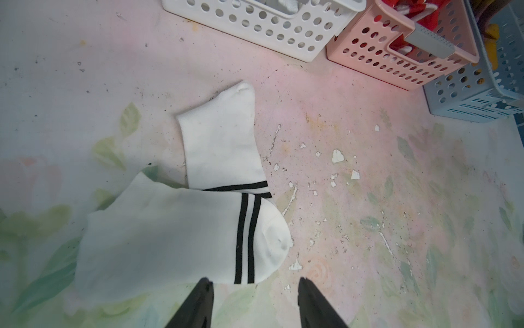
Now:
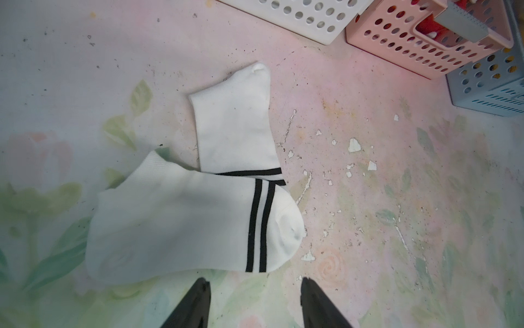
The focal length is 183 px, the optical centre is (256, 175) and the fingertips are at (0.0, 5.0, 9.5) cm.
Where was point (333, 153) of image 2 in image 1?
[317, 164]
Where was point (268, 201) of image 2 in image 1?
[255, 214]
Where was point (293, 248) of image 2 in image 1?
[281, 258]
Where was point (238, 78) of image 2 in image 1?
[223, 98]
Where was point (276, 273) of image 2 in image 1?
[264, 283]
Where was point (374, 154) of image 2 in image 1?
[357, 164]
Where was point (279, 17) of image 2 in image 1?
[262, 39]
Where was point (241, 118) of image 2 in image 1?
[227, 135]
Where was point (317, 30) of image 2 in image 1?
[299, 49]
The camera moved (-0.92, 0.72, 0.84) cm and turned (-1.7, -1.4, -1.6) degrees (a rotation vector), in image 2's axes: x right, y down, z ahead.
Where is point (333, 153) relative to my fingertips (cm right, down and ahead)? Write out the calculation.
Match in image 1: (317, 164)
Lens distortion: small
With the camera's turn undone = (317, 164) rotated by (1.7, 1.4, 1.6) degrees = (323, 160)
Shift in x = 323 - 333 = -10 px
Pixels from centre = 323 - 256 = 67 px
Depth = (focal length · move right - pixels from centre · move ahead) / shift = (183 · (-0.92) - 67 · 0.84) / (-10) = (-168.36 - 56.28) / (-10) = -224.64 / (-10) = 22.5 cm
Right of the camera ≈ 9.4 cm
Down from the camera ≈ -2.5 cm
Offset = (right, down, depth) - fingertips = (9.4, -2.5, 22.5) - (0.0, 5.0, 9.5) = (9.4, -7.5, 13.0) cm
Between the fingers? no
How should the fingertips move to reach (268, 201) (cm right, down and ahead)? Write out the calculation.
Match in image 1: (255, 214)
Lens distortion: small
With the camera's turn undone = (255, 214) rotated by (1.7, 1.4, 1.6) degrees = (258, 208)
Shift in x = 258 - 268 = -10 px
Pixels from centre = 258 - 256 = 2 px
Depth = (focal length · move right - pixels from centre · move ahead) / shift = (183 · (-0.92) - 2 · 0.84) / (-10) = (-168.36 - 1.68) / (-10) = -170.04 / (-10) = 17.0 cm
Right of the camera = (x - centre x) · depth / focal length = (268 - 256) · 17.0 / 183 = 1.1 cm
Down from the camera = (y - centre y) · depth / focal length = (201 - 175) · 17.0 / 183 = 2.4 cm
Offset = (right, down, depth) - fingertips = (1.1, 2.4, 17.0) - (0.0, 5.0, 9.5) = (1.1, -2.6, 7.5) cm
Between the fingers? no
